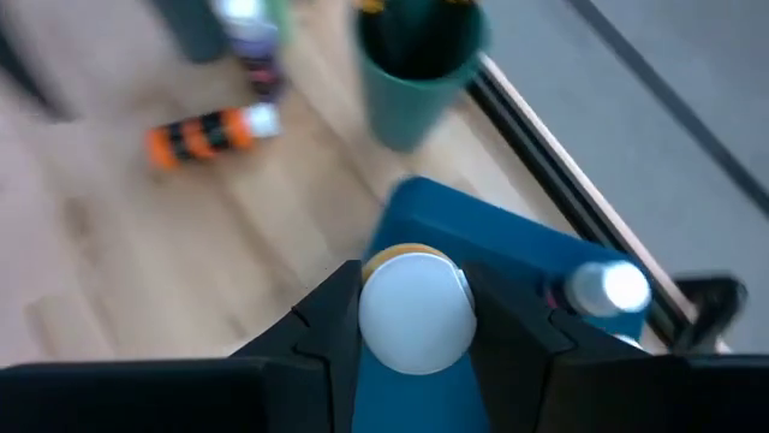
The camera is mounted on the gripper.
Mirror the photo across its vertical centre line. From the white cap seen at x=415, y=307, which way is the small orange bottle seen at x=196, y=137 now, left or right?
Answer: Right
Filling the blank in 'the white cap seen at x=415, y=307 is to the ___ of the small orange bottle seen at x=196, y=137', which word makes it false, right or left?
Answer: Left
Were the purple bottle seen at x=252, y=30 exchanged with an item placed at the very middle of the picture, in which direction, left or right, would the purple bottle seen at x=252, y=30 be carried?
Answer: Right
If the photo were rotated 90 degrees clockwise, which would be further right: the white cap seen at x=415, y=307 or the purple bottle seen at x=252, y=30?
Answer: The purple bottle
